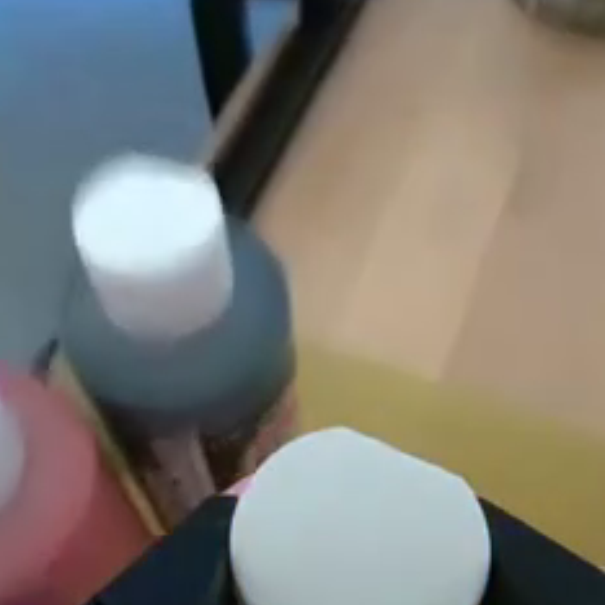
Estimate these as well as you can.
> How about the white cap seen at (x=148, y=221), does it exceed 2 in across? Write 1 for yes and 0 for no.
0
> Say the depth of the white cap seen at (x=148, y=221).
~5.9 in
